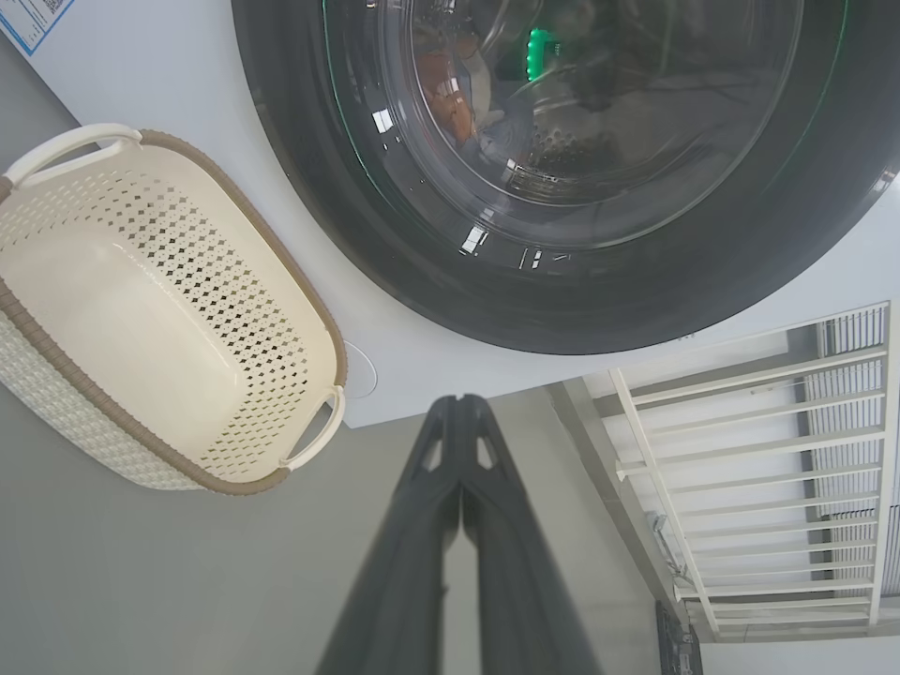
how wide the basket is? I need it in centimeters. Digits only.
28.4
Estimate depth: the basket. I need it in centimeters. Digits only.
45.0
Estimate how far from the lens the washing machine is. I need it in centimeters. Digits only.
32.4
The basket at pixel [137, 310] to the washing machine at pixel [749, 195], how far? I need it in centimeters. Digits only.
55.4
